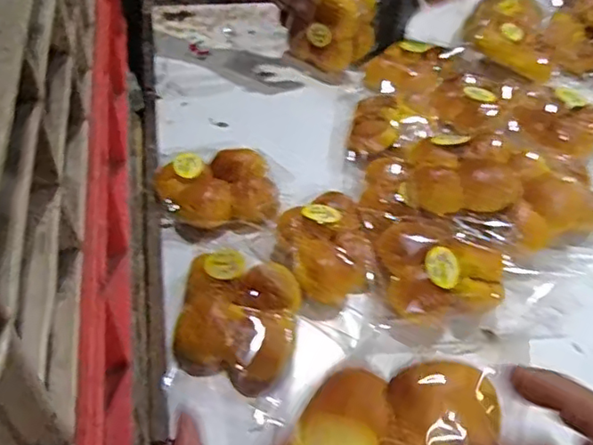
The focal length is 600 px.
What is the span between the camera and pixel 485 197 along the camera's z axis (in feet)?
2.050

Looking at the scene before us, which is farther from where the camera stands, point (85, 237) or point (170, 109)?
point (170, 109)

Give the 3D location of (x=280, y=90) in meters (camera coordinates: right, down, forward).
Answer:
(-0.023, -0.186, 0.842)

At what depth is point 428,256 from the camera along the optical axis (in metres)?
0.568

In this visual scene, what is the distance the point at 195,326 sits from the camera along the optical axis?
21.27 inches

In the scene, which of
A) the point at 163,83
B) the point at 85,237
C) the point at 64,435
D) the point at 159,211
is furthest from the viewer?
the point at 163,83

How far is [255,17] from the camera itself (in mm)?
987

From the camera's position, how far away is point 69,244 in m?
0.290

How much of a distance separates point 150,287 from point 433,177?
1.025ft

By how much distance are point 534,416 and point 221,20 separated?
831 mm

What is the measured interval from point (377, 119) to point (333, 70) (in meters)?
0.170

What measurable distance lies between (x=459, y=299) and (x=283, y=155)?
28.6 cm

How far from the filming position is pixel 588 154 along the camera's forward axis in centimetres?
74.7

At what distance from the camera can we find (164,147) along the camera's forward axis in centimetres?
73.3

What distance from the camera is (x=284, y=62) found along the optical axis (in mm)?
883

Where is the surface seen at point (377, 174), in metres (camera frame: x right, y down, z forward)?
(0.090, -0.053, 0.673)

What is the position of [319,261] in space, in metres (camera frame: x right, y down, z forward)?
(0.022, 0.037, 0.579)

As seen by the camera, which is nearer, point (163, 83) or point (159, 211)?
point (159, 211)

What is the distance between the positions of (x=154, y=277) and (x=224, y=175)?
0.443 ft

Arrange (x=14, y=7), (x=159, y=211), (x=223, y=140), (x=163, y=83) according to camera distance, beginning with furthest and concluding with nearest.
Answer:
(x=163, y=83)
(x=223, y=140)
(x=159, y=211)
(x=14, y=7)

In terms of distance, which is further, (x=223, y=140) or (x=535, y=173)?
(x=223, y=140)

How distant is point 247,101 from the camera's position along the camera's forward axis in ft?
2.681

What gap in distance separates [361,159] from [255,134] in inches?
5.84
